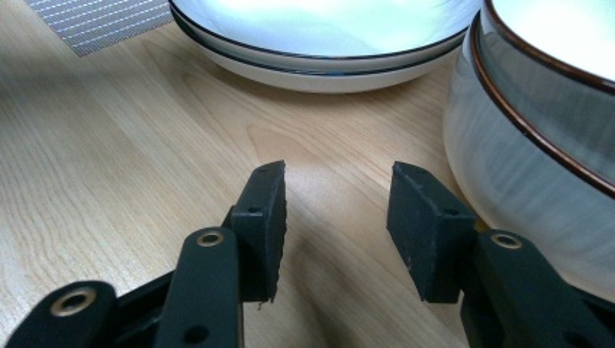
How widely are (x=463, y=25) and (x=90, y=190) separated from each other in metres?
0.19

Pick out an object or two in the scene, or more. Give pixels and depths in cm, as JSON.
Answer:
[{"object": "shallow white plate", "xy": [325, 39], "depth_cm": 19.3}]

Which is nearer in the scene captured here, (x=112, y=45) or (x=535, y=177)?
(x=535, y=177)

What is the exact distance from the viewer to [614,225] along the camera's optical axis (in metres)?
0.06

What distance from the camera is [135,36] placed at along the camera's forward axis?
20.7cm

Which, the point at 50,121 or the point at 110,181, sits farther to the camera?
the point at 50,121

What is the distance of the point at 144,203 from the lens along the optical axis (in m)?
0.13

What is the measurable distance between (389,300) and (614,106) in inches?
3.22

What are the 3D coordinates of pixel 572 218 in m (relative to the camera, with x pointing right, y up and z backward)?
(0.058, -0.010, -0.068)

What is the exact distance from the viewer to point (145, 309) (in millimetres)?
63

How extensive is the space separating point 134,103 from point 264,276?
139 mm

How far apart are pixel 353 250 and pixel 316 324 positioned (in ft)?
0.10

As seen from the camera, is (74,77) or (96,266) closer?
(96,266)

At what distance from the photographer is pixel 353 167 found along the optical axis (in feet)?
0.47

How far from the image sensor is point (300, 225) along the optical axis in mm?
126

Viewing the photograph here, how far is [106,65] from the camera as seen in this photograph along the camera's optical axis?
0.19 meters

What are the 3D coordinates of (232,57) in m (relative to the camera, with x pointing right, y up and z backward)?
(-0.033, 0.052, -0.140)

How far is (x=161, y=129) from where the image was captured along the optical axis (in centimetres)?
15.6
